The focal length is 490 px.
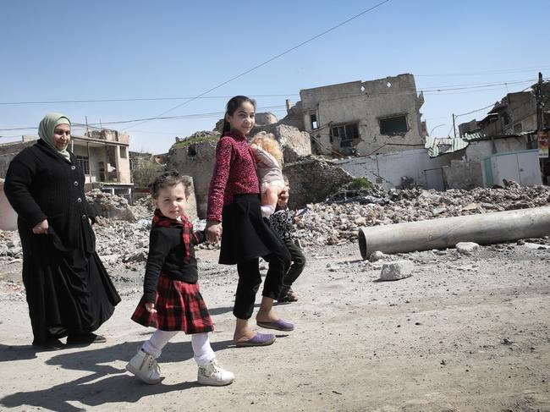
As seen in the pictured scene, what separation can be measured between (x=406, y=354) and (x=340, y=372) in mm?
447

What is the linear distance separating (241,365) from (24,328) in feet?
9.12

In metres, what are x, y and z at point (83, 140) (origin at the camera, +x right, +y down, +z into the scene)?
(-14.29, -4.86, 36.75)

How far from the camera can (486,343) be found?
2871 millimetres

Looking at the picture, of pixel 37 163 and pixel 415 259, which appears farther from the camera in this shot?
pixel 415 259

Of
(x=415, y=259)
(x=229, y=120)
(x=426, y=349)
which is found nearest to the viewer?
(x=426, y=349)

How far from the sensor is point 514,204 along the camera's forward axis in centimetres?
1247

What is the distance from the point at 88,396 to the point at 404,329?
202cm

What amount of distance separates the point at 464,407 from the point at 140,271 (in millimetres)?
7481

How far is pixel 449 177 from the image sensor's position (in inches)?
953

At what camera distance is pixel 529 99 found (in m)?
38.0

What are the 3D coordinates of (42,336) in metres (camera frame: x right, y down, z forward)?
(-1.77, 0.99, 3.75)

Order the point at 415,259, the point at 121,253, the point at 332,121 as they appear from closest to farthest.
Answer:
1. the point at 415,259
2. the point at 121,253
3. the point at 332,121

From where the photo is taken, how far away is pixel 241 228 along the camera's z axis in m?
3.19

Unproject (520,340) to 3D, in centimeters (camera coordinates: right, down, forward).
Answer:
(142, 78, 285)

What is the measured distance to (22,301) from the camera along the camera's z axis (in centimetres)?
616

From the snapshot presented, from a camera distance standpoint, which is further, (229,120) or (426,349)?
(229,120)

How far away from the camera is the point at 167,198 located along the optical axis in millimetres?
2756

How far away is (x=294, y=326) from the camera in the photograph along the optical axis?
372 centimetres

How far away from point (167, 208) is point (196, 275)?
0.43m

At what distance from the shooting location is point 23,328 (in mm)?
4688

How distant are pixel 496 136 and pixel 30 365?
2656cm
